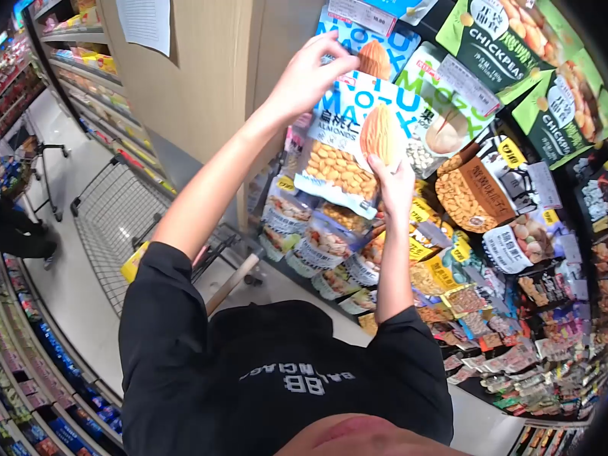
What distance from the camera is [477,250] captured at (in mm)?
556

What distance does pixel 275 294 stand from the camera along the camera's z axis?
1529mm

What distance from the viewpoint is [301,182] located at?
44.5 cm

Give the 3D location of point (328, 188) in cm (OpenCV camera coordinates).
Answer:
(4.6, -7.4, 42.8)

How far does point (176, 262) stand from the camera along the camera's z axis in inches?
10.16

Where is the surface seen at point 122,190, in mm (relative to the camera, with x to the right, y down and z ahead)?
(-919, -207, 917)

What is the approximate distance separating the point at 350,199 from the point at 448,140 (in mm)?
225

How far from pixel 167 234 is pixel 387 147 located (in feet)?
1.14

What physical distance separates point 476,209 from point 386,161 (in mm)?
248

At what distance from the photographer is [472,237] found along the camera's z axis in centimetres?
56.0

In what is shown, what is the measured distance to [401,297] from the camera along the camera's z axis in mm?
392

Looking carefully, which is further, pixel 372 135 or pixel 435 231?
pixel 435 231

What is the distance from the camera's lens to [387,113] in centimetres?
32.5

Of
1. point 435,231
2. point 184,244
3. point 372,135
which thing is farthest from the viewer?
point 435,231

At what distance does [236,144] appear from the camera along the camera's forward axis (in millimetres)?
237

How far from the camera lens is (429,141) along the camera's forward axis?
368 millimetres

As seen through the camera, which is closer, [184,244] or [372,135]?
[184,244]

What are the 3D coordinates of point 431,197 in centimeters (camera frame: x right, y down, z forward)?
(34.8, -8.4, 56.5)

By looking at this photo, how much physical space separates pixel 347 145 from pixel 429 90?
0.18 meters

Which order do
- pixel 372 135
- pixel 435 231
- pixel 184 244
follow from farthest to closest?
pixel 435 231 → pixel 372 135 → pixel 184 244

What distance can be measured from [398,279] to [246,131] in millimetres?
339

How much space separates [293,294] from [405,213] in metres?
1.35
